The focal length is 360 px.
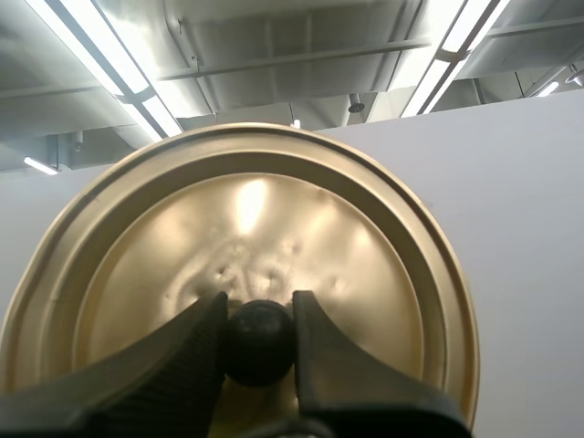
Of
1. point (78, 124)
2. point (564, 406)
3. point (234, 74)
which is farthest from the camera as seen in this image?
point (78, 124)

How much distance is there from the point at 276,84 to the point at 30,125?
1.09 metres

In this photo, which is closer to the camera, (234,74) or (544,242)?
(544,242)

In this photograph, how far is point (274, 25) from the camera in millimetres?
1066

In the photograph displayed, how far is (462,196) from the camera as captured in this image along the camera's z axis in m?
0.43

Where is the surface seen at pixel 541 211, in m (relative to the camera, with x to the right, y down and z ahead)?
(0.291, -0.008, 0.421)

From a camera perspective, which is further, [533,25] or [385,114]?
[385,114]

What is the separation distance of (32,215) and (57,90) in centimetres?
117.8

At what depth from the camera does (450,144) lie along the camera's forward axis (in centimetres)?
45.6

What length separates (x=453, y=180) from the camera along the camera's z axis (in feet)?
1.44

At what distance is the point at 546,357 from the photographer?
39.1 cm

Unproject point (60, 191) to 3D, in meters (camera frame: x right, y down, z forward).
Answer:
(-0.287, -0.033, 0.424)

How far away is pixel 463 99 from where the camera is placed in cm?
210.1

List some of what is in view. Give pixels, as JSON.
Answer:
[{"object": "smooth black knob", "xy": [260, 339]}, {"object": "lid", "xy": [374, 274]}]

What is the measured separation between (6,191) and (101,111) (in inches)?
48.22

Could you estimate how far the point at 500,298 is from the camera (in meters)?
0.40

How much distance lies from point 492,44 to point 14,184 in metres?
1.65

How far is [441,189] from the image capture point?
1.427 feet
